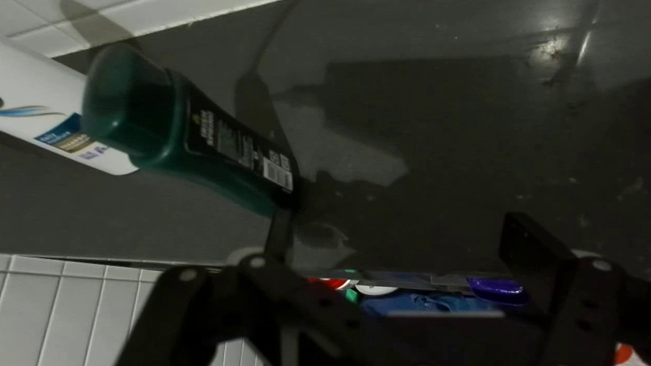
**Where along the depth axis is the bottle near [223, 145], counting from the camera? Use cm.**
17.5 cm

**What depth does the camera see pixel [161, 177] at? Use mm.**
310 mm

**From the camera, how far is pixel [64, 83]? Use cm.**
23.7 cm

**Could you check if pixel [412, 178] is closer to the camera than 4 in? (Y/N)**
N

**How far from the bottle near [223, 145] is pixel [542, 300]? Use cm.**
14.1 cm

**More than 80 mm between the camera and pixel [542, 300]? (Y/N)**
Y

